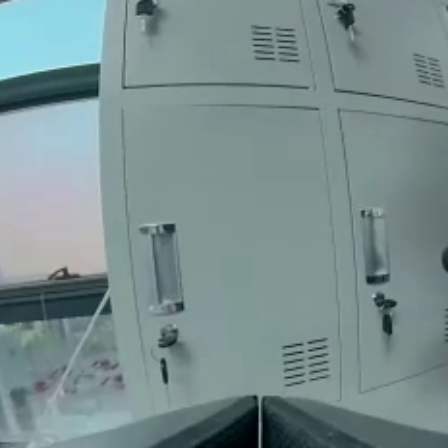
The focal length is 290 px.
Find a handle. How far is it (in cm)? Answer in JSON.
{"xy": [165, 248], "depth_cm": 34.4}
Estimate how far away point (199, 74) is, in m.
0.350
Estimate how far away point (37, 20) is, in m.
0.959
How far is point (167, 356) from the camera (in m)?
0.346
